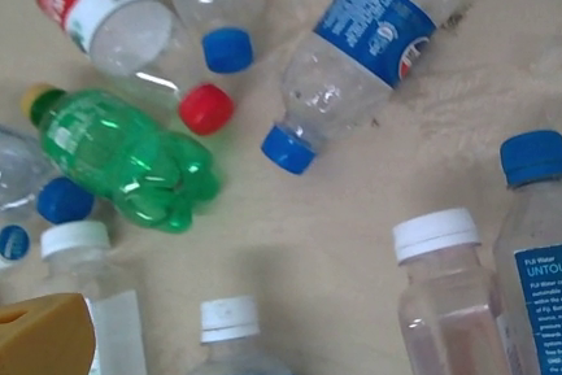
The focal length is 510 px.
Query: Suppose a sheet of paper hides the photo's right half. Would most of the blue-labelled bottle near <371, 40> be hidden?
A) yes
B) no
Result: A) yes
Query: Viewing this photo the right way up, on which side of the blue-labelled bottle near <371, 40> does the green bottle near <121, 158> appear: left or right?
A) right
B) left
Result: B) left
Query: In top-left-origin pixel coordinates, is the y of the blue-labelled bottle near <371, 40> minus the y of the green bottle near <121, 158> negative or positive?
A) negative
B) positive
Result: A) negative
Query: Suppose the gripper picks items starting from the bottom of the frame and working up. Which of the green bottle near <121, 158> or the blue-labelled bottle near <371, 40> does it pick second?
A) the blue-labelled bottle
B) the green bottle
Result: A) the blue-labelled bottle
